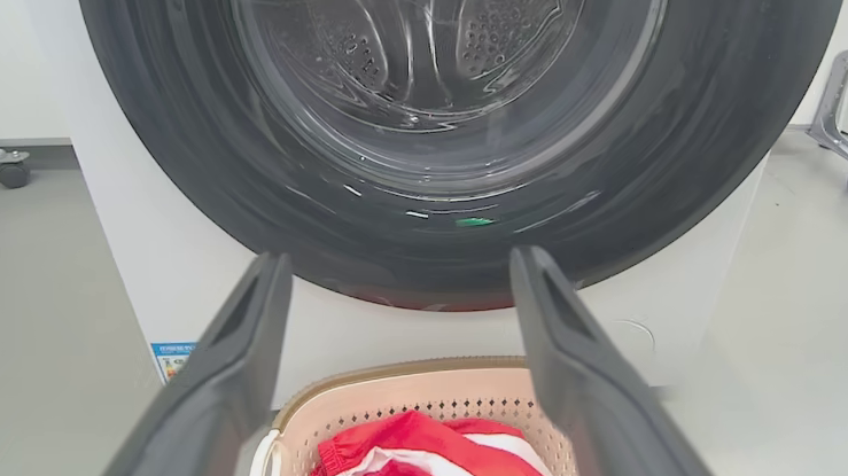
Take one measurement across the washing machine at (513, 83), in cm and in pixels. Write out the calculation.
Actual size ≈ 50.5 cm
Edges: (54, 83), (809, 83)
Apparent size = 809 - 54 = 755 px
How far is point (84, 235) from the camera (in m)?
0.954
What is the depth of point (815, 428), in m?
0.597
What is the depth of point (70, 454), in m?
0.589
